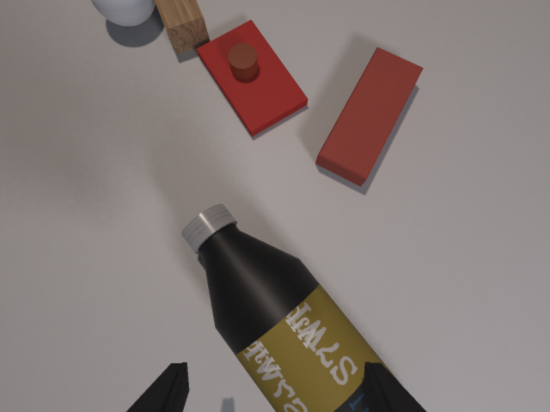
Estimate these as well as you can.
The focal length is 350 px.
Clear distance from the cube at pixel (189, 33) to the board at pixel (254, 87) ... 5 millimeters
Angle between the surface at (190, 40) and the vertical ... 0°
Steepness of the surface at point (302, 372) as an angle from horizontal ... 9°
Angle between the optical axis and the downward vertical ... 13°
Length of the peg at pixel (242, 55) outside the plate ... 12 millimeters
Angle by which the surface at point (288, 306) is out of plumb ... 73°
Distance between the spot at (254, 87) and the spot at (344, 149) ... 78 millimeters
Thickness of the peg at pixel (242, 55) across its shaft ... 20 millimeters
